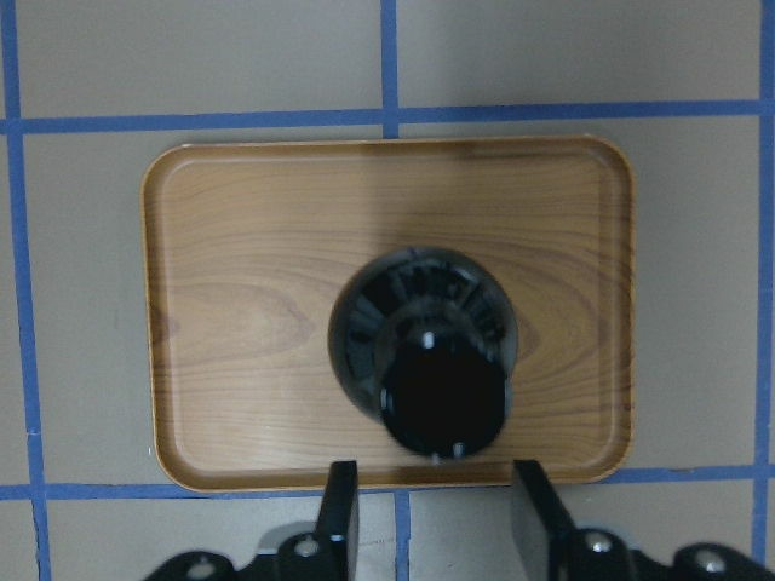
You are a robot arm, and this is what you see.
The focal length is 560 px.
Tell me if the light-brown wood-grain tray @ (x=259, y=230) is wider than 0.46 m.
no
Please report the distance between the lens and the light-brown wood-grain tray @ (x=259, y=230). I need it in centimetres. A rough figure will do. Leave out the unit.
36
